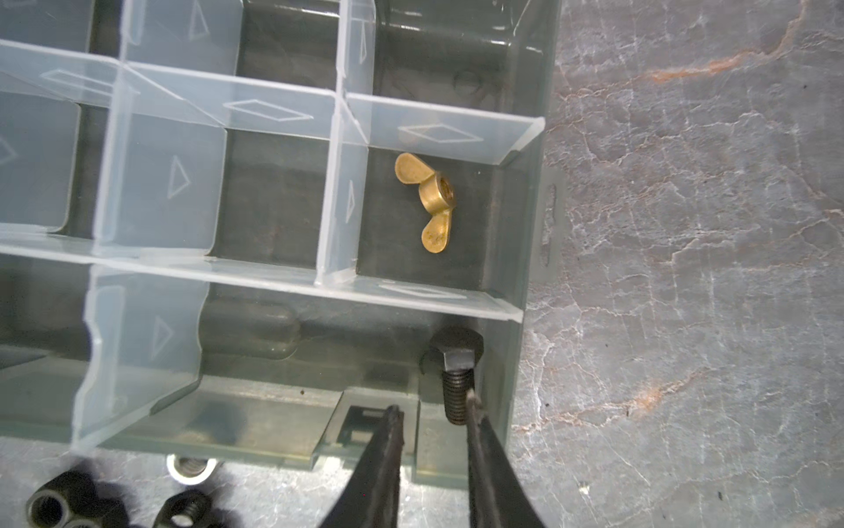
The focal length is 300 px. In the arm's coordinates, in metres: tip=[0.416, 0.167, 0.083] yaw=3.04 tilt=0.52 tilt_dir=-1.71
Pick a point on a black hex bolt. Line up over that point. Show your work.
Black hex bolt: pixel (456, 365)
Going straight down, the gripper lands at: (433, 366)
Error right in the image ≈ 0.009 m
Error up in the image ≈ 0.007 m
Image right, in the arm's axes = (cos(yaw), sin(yaw)) = (cos(3.04), sin(3.04)) = (-0.995, 0.101)
Image up, in the arm's axes = (-sin(yaw), cos(yaw)) = (-0.101, -0.995)
Move = error right · image right + error up · image up = 0.009 · (-0.995, 0.101) + 0.007 · (-0.101, -0.995) = (-0.010, -0.006) m
New position = tip + move = (0.416, 0.167) + (-0.010, -0.006) = (0.406, 0.161) m
Length of the move = √((-0.010)² + (-0.006)²) = 0.012 m
Lined up before moving (within 0.02 m)? 0.012 < 0.02, so yes
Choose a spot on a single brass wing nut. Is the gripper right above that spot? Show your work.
Single brass wing nut: pixel (429, 201)
Going straight down, the gripper lands at: (433, 366)
Error right in the image ≈ -0.004 m
Error up in the image ≈ 0.079 m
Image right, in the arm's axes = (cos(yaw), sin(yaw)) = (cos(3.04), sin(3.04)) = (-0.995, 0.101)
Image up, in the arm's axes = (-sin(yaw), cos(yaw)) = (-0.101, -0.995)
Move = error right · image right + error up · image up = -0.004 · (-0.995, 0.101) + 0.079 · (-0.101, -0.995) = (-0.004, -0.079) m
New position = tip + move = (0.416, 0.167) + (-0.004, -0.079) = (0.412, 0.088) m
Length of the move = √((-0.004)² + (-0.079)²) = 0.079 m
Lined up (within 0.02 m)? 0.079 ≥ 0.02, so no
